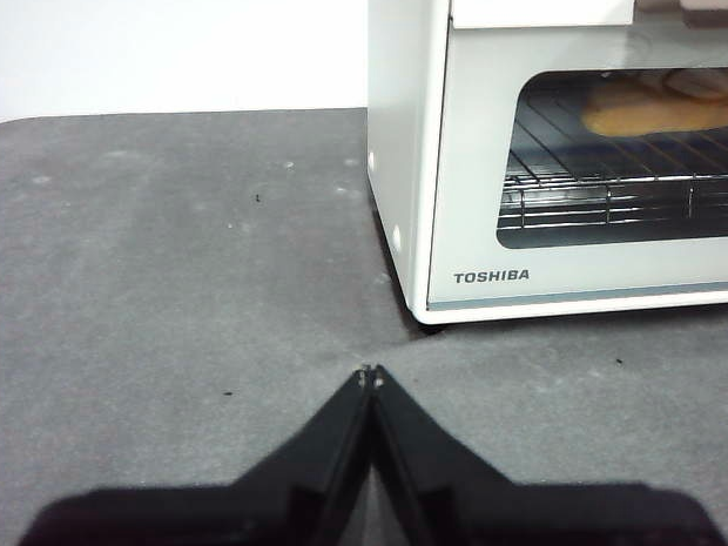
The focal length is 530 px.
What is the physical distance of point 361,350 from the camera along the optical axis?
0.31 metres

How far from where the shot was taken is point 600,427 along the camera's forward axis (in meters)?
0.26

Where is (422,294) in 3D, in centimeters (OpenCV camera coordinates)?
(3.1, 1.1, 27.9)

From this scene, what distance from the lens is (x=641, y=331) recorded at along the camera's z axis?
322mm

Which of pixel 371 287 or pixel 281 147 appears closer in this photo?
pixel 371 287

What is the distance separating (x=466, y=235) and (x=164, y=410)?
0.579ft

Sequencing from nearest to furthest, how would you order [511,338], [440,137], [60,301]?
[440,137] < [511,338] < [60,301]

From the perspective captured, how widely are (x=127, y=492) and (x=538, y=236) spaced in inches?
9.64

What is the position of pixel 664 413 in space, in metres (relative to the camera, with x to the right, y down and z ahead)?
(0.151, 0.071, 0.268)

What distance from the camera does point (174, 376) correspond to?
0.29 meters

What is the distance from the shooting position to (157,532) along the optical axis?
0.170 feet

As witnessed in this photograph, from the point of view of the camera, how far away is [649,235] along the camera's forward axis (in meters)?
0.28

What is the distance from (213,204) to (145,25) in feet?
1.01

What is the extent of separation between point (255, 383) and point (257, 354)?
0.02m

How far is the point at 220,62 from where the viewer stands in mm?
665

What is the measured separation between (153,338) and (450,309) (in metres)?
0.18

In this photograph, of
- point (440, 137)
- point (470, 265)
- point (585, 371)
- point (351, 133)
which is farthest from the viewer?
point (351, 133)

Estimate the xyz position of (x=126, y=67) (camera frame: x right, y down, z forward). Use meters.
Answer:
(-0.289, -0.250, 0.657)

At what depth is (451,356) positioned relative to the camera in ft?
1.00

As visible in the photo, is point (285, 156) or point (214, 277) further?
point (285, 156)

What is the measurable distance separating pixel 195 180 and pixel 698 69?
1.370 ft

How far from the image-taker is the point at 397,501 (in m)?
0.09

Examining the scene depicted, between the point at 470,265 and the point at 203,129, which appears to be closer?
the point at 470,265
